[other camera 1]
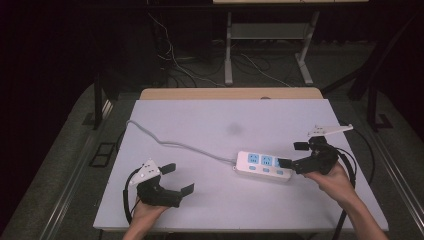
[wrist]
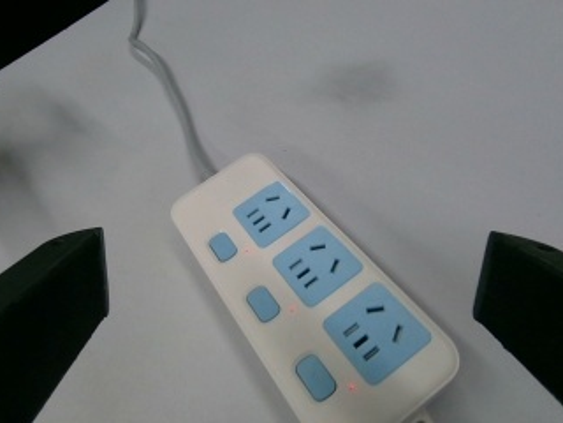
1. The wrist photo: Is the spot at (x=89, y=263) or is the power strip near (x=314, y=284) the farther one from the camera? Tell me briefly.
The power strip near (x=314, y=284) is farther.
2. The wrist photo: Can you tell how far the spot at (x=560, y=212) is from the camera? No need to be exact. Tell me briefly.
Somewhere near 215 mm.
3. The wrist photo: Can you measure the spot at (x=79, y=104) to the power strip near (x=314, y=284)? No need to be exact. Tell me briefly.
327 mm
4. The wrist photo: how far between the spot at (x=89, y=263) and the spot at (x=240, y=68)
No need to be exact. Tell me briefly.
Somewhere around 308 mm.
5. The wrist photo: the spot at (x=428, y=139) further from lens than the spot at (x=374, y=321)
Yes
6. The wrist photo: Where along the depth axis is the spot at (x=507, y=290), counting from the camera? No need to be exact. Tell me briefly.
That's 86 mm.
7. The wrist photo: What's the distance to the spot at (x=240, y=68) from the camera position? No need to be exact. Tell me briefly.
It's about 354 mm away.
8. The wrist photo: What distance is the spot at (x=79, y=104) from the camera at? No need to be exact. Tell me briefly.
Roughly 378 mm from the viewpoint.
